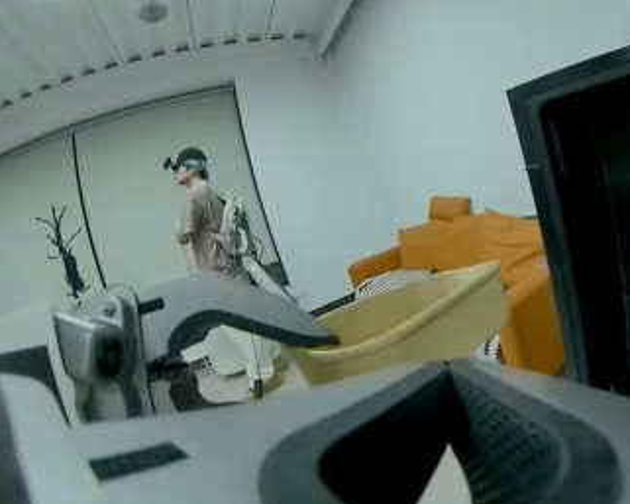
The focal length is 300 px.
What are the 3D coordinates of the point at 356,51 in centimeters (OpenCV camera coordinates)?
(25.3, -187.7, 248.1)

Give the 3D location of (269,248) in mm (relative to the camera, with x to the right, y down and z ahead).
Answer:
(-495, -40, 3464)

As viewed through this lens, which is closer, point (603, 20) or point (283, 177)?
point (603, 20)

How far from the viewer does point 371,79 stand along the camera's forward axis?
236.2 cm

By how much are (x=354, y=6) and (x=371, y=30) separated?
43.6cm

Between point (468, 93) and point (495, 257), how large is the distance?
3.149 ft

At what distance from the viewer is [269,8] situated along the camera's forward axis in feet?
8.120

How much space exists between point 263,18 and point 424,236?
8.870 feet

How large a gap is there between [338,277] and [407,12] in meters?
2.649

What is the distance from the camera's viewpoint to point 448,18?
4.212ft

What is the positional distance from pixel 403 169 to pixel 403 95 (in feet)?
2.028

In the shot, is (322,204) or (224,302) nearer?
(224,302)

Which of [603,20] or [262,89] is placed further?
[262,89]

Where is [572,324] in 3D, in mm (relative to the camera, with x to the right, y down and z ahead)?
(337, 116, 300)

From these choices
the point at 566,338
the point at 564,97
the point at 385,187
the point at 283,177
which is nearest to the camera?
the point at 564,97

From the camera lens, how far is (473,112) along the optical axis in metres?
1.367

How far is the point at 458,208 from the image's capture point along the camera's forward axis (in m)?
1.708

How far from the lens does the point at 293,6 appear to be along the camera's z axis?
8.136ft

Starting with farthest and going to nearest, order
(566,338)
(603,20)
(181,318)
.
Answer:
(603,20) → (566,338) → (181,318)

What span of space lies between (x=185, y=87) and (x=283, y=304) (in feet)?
11.919

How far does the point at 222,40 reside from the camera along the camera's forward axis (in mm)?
2924

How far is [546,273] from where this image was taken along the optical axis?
31.59 inches

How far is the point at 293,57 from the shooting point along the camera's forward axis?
313.0cm
